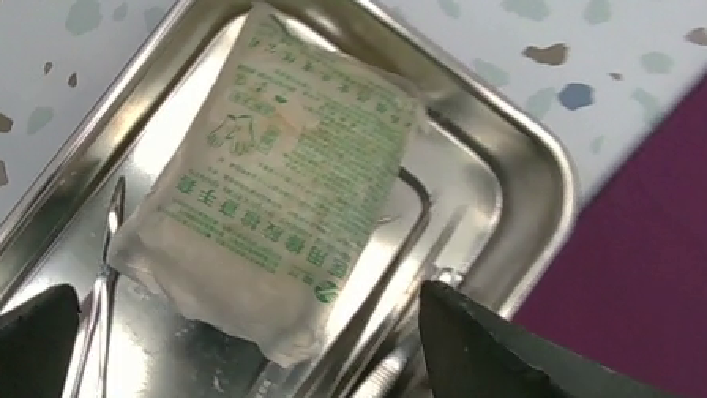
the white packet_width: 8 cm
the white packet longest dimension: 11 cm
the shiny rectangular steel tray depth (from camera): 26 cm
